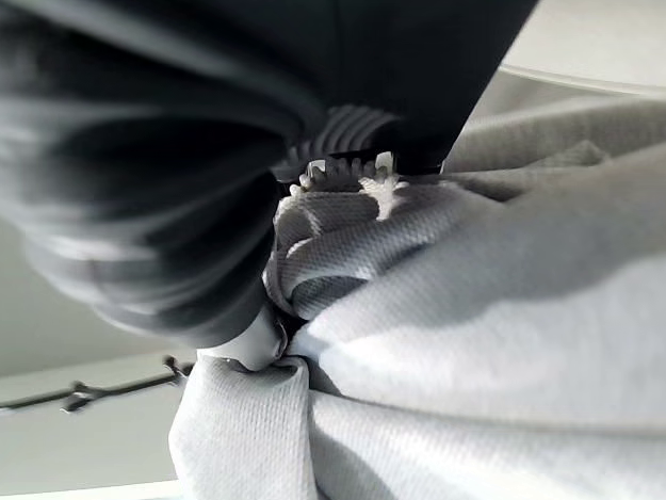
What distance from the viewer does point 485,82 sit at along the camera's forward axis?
0.244ft

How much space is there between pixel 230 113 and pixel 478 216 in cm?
6.1

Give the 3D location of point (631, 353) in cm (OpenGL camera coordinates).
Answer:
(5.7, -2.0, -6.6)

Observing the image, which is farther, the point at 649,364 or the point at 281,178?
the point at 281,178

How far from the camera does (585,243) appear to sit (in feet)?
0.246

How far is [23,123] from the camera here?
0.041m

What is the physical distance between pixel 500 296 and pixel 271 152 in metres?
0.059

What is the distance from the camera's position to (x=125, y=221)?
0.167 feet

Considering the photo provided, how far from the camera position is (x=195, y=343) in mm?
79

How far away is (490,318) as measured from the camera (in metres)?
0.077

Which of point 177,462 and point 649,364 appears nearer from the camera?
point 649,364

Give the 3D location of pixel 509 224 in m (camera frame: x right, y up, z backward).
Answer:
(0.041, 0.006, -0.082)

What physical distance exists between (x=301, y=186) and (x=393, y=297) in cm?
4.2

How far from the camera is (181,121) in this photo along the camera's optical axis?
49 millimetres

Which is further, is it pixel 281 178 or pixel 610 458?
pixel 281 178

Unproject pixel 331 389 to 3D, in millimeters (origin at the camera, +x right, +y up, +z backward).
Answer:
(0, -38, -88)

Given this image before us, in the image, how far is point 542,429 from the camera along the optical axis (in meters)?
0.073

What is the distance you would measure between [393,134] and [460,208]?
0.025 m

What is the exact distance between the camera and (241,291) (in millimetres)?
76

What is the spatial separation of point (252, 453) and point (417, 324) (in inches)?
2.15

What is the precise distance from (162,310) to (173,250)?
0.64 inches
